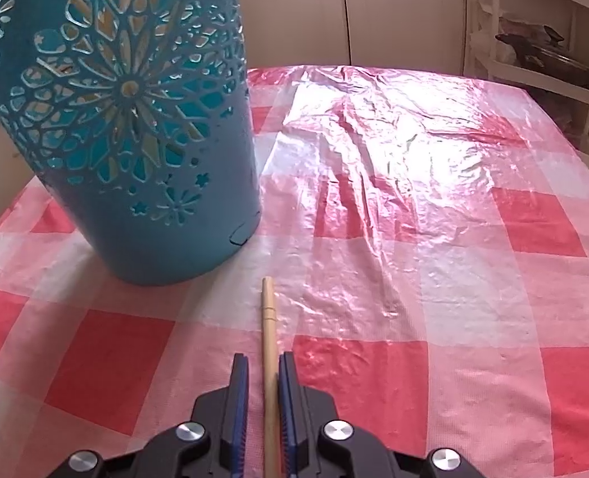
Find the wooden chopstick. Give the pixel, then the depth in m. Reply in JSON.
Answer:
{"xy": [272, 411], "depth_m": 0.105}

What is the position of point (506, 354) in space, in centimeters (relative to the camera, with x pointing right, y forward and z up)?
(8.4, 11.2, -4.2)

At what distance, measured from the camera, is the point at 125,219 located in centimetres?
12.4

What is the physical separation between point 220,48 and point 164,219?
6.9 centimetres

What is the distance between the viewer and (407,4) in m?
0.810

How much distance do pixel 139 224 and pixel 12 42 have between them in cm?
8.7

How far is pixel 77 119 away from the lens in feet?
0.293

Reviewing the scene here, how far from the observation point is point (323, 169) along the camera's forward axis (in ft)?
0.679

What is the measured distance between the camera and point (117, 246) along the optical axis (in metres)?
0.135

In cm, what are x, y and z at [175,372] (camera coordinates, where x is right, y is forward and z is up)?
(-4.6, 12.1, -5.1)

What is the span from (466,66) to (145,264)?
1067 millimetres

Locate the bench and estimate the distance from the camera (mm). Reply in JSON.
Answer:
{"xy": [462, 265], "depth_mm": 145}

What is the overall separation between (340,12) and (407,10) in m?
0.255

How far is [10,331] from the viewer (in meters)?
0.139

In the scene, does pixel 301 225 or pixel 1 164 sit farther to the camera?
pixel 1 164

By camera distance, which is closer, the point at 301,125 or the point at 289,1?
the point at 301,125

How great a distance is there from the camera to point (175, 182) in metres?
0.123

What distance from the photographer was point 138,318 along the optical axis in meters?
0.141

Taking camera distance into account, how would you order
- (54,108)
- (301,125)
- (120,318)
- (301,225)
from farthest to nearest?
(301,125) > (301,225) > (120,318) > (54,108)

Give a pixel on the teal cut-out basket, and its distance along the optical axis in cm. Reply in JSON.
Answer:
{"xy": [108, 91], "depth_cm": 8.9}
